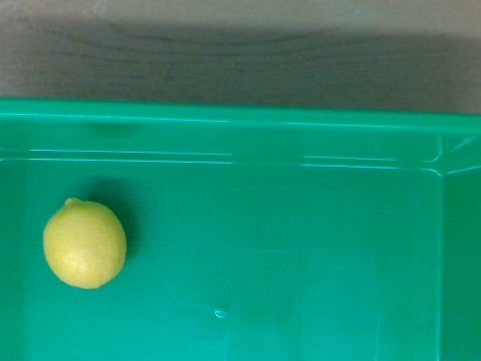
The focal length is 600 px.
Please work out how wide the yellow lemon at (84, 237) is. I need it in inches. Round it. 2 inches
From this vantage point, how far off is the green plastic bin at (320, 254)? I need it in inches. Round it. 19 inches
